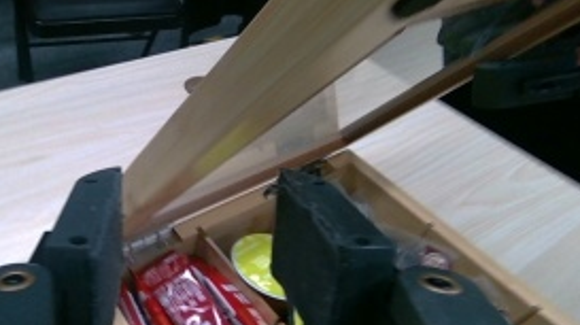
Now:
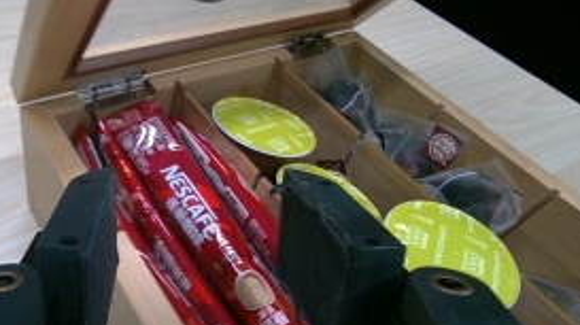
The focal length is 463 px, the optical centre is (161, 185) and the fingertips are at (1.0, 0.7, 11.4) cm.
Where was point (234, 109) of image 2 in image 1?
[250, 251]
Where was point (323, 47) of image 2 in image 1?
[322, 170]
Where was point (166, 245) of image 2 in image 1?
out of view
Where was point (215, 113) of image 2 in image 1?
[234, 258]
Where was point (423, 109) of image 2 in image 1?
[415, 226]
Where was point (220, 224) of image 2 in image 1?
out of view
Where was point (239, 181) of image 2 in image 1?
out of view
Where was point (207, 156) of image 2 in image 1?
[232, 308]
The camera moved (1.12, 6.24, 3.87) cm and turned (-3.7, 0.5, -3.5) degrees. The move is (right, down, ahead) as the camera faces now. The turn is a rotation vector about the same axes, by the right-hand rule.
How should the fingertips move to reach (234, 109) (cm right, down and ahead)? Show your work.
In image 1: (250, 251)
Lens distortion: small
Corrected for the turn = (250, 251) rotated by (3.7, -0.5, 3.5) degrees = (242, 226)
Parallax in y = 226 - 109 = 117 px
Pixels from centre = 226 - 185 = 41 px
Depth = (focal length * move down - pixels from centre * move ahead) / parallax = (463 * 6.24 - 41 * 3.87) / 117 = (2889.12 - 158.67) / 117 = 2730.45 / 117 = 23.3 cm
Right of the camera = (x - centre x) * depth / focal length = (234 - 161) * 23.3 / 463 = 3.7 cm
Down from the camera = (y - centre y) * depth / focal length = (109 - 185) * 23.3 / 463 = -3.8 cm
Offset = (right, down, depth) - fingertips = (3.7, -3.8, 23.3) - (1.0, 0.7, 11.4) = (2.7, -4.5, 11.9) cm
Would the fingertips close on that exact spot? no
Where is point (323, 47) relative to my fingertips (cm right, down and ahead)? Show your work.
In image 1: (322, 170)
Lens distortion: small
Corrected for the turn = (322, 170) rotated by (3.7, -0.5, 3.5) degrees = (320, 150)
Parallax in y = 150 - 47 = 103 px
Pixels from centre = 150 - 185 = -35 px
Depth = (focal length * move down - pixels from centre * move ahead) / parallax = (463 * 6.24 - (-35) * 3.87) / 103 = (2889.12 - (-135.45)) / 103 = 3024.57 / 103 = 29.4 cm
Right of the camera = (x - centre x) * depth / focal length = (323 - 161) * 29.4 / 463 = 10.3 cm
Down from the camera = (y - centre y) * depth / focal length = (47 - 185) * 29.4 / 463 = -8.8 cm
Offset = (right, down, depth) - fingertips = (10.3, -8.8, 29.4) - (1.0, 0.7, 11.4) = (9.3, -9.5, 18.0) cm
Would the fingertips close on that exact spot? no
